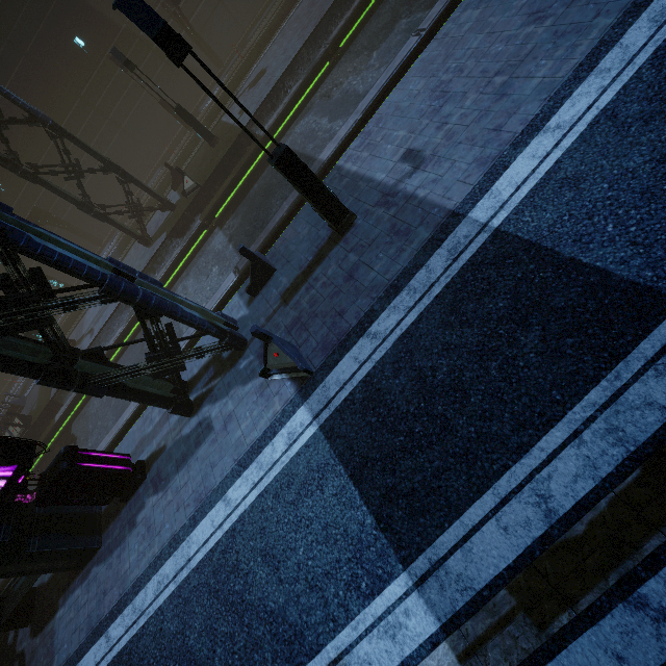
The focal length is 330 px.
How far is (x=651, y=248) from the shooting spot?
175 inches

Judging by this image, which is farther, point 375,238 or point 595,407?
point 375,238

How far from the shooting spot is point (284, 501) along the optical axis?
21.6ft

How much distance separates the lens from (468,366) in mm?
5355

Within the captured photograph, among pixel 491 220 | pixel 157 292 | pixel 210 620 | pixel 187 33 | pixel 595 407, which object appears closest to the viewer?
pixel 595 407

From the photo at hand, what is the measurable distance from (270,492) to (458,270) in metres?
5.79

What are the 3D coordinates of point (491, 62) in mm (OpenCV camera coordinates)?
(3678, -6259, 7719)

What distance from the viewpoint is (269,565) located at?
6.23m

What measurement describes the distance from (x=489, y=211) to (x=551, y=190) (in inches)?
38.3

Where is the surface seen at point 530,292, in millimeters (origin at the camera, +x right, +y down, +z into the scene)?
(3084, -626, 5207)

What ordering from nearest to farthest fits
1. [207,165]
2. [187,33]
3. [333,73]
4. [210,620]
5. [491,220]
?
[491,220] < [210,620] < [333,73] < [207,165] < [187,33]

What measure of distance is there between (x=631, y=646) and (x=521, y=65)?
970 centimetres

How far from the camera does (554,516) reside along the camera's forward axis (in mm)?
4051

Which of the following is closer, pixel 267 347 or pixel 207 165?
pixel 267 347

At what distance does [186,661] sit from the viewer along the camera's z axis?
6.54m

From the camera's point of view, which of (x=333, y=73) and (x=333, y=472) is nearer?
(x=333, y=472)

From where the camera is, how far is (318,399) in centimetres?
704

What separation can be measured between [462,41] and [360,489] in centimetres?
1113

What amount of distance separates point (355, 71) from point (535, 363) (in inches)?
598

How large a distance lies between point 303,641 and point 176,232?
18542 millimetres

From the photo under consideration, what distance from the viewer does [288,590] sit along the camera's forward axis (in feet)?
19.0

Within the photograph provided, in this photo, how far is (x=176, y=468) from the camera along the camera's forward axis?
9.26 m

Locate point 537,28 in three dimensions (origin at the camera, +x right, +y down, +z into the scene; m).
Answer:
(4.45, -6.63, 7.25)
